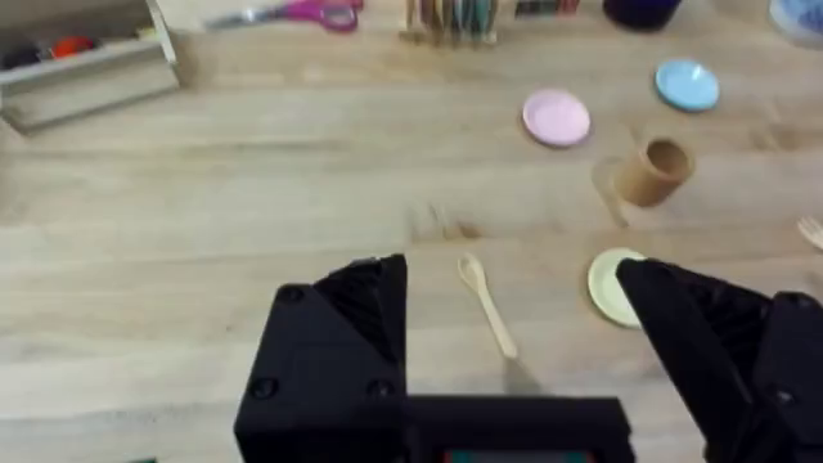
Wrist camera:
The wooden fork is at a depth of 51 cm.
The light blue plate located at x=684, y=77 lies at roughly 60 cm from the camera.
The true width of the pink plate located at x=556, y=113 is 8 cm.
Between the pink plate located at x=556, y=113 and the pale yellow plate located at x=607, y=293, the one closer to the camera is the pale yellow plate.
